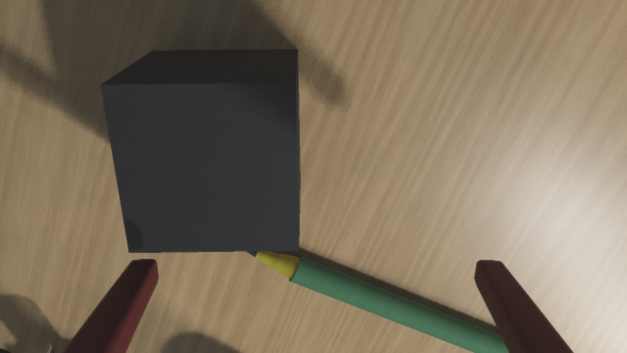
Query: Which of the cube and the pen sits nearer to my fingertips?
Result: The cube.
Query: do i go right to grab the spot at pixel (x=11, y=89)?
Result: No.
Query: Is moving up or moving down in the wrist cam view what aims the gripper at the spot at pixel (x=231, y=143)?
Result: Up.
Query: Is the pointing axis of your fingers within 5 centimeters of the spot at pixel (x=47, y=50)?
Result: No.
Query: vertical distance from gripper axis to the spot at pixel (x=11, y=89) (end-effector frame), in centimeters? Roughly is fine.
Result: 3 centimeters up.
Query: How far does the spot at pixel (x=47, y=50) lie from the point of view of this shot, in centimeters? Roughly is fine.
Result: 17 centimeters.
